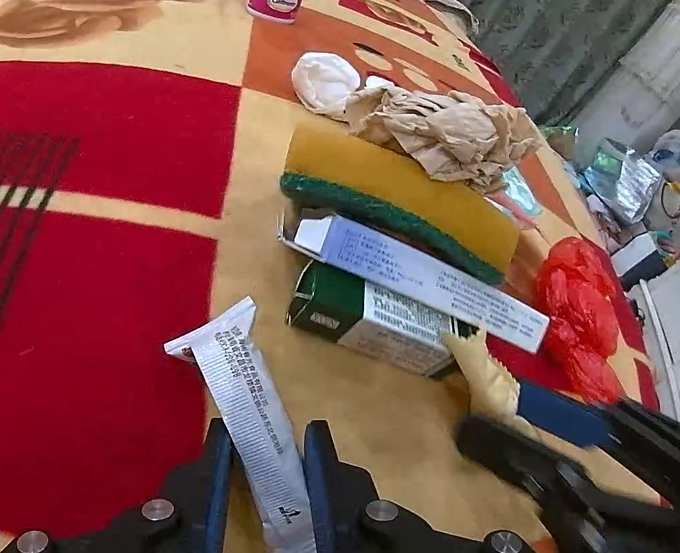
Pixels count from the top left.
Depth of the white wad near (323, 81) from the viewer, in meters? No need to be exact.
I'd say 0.24 meters.
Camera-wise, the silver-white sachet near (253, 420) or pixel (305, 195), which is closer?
That's the silver-white sachet near (253, 420).
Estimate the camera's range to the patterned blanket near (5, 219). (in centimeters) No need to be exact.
It's roughly 13 centimeters from the lens.
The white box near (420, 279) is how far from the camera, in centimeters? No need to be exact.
Close to 16 centimeters.
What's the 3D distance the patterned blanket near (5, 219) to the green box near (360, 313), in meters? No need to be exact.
~0.15 meters
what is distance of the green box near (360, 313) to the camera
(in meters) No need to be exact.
Estimated at 0.15 meters.
